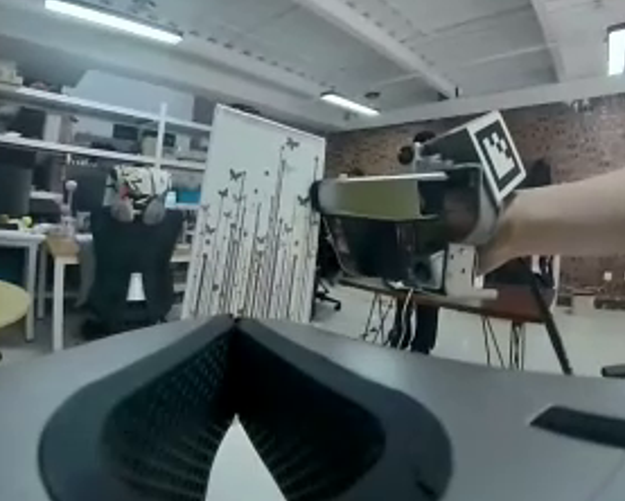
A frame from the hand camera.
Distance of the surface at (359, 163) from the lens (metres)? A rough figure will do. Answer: 4.80 m
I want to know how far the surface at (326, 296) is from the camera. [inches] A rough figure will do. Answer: 154 in
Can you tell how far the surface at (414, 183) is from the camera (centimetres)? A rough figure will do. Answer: 24 cm
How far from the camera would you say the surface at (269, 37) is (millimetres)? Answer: 2922 mm
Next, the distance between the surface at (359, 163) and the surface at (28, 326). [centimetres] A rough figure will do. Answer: 427 cm
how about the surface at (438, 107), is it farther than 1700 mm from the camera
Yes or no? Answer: yes
